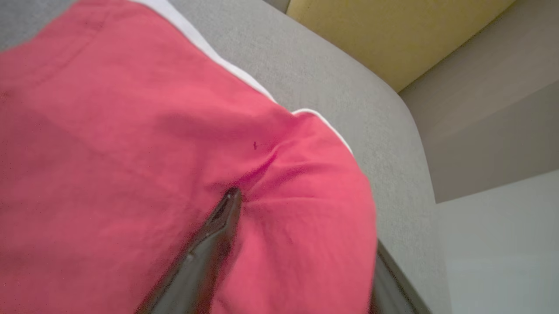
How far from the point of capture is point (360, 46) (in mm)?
393

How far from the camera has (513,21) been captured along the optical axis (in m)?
0.31

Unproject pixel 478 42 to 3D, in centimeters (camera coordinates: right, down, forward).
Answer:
(34.9, -23.3, 35.9)

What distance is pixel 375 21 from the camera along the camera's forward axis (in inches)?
13.96

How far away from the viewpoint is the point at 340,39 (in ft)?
1.29

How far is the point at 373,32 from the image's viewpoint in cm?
36.9

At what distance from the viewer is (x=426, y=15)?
13.04 inches

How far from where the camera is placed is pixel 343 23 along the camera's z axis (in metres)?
0.37

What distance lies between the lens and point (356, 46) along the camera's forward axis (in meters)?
0.40

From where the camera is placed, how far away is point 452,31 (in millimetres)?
342
